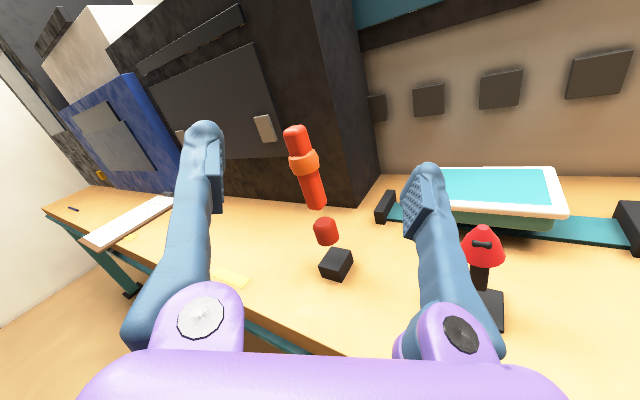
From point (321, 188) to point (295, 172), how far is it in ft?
0.147

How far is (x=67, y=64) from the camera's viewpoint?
0.910 meters

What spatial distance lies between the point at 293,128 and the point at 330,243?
176 mm

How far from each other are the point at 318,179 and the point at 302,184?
0.074ft

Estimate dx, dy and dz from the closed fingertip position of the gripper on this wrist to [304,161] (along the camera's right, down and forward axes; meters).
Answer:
(-0.020, -0.028, 0.162)

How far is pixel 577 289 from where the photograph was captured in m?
0.289

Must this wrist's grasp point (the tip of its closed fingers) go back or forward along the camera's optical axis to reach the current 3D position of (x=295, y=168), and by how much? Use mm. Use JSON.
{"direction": "forward", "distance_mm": 168}

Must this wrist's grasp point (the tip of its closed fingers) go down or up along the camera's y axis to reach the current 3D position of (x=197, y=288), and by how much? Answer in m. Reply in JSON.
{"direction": "down", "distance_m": 0.041}

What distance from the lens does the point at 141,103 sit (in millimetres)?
723

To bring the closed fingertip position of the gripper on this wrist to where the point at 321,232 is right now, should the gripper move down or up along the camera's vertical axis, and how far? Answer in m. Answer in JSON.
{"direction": "down", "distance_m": 0.068}

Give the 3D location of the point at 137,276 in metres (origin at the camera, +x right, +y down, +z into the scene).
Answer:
(-1.484, 0.622, 1.955)

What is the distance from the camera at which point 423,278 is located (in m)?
0.093

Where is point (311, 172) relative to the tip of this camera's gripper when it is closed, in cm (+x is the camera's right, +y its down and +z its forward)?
(-1.1, -1.5, 17.2)

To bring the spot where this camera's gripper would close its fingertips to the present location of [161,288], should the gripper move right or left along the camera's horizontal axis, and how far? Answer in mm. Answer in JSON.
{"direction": "left", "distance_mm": 38}

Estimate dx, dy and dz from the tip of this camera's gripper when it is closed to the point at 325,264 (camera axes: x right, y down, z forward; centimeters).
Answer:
(0.9, 12.5, 25.9)

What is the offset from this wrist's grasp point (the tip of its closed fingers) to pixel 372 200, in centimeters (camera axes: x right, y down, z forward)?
(12.4, 2.1, 43.5)

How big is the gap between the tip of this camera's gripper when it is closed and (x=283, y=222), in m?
0.470

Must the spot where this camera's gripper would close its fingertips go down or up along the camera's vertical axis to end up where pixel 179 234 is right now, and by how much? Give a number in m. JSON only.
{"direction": "down", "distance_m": 0.030}

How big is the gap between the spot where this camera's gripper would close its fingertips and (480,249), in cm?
21.0

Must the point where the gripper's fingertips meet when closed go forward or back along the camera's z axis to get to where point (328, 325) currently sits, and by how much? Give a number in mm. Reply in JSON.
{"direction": "forward", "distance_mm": 198}
